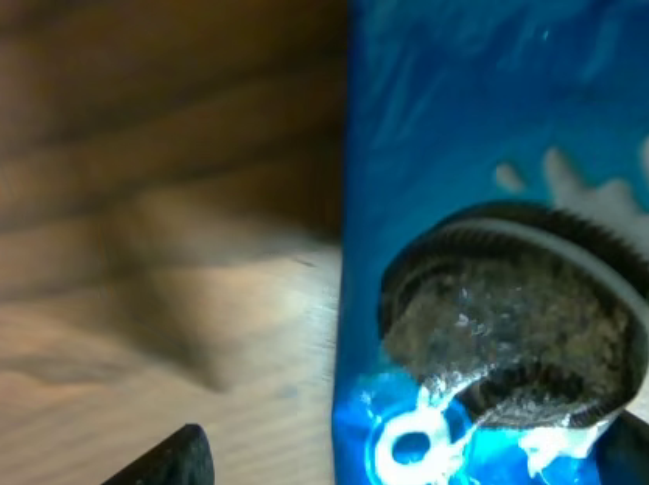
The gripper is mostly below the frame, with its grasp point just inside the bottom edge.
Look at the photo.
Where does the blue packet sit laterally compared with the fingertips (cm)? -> 2.1 right
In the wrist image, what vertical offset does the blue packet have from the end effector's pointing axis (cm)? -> 6.3 up
